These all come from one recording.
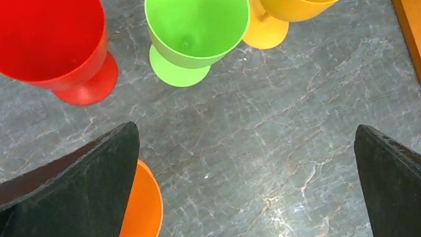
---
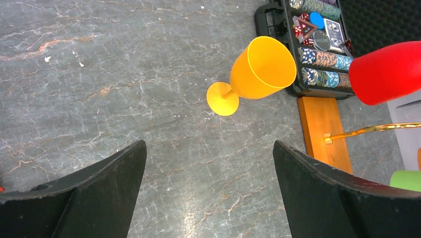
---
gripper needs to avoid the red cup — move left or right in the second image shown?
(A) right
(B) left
B
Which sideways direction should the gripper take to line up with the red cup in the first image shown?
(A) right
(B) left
B
